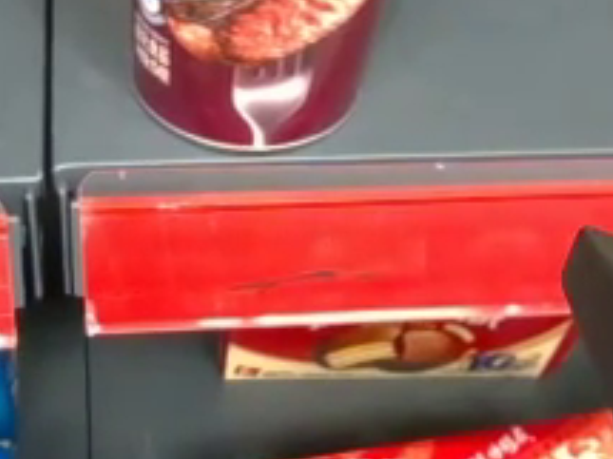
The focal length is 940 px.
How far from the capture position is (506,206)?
0.969ft

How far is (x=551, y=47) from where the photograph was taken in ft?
1.060

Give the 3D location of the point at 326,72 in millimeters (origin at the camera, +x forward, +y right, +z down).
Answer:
(267, 4, -44)

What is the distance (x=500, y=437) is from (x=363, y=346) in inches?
5.49

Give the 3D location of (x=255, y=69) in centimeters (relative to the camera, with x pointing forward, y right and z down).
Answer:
(25.7, -1.5, -4.3)

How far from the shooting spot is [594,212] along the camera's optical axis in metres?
0.301

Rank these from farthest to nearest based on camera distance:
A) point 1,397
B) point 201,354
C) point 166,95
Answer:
point 201,354
point 1,397
point 166,95

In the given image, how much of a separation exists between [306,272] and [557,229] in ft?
0.256

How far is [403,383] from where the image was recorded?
73.8 cm

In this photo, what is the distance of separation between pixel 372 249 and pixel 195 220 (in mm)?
57

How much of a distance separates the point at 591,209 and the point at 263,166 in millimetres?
101

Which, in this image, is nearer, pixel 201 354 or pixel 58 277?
pixel 58 277

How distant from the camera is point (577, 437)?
614mm

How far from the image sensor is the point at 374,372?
2.419 ft

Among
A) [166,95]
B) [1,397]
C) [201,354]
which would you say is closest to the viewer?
[166,95]

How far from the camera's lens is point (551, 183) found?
29.8 cm

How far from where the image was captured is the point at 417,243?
29.7 centimetres

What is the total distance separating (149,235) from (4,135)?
5.2 centimetres

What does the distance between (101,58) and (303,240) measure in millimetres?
86

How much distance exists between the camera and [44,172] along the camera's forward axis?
0.870 ft

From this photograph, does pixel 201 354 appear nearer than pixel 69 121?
No

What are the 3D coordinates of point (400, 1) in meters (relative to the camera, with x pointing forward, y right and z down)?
(0.328, 0.030, -0.077)

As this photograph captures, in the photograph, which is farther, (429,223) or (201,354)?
(201,354)
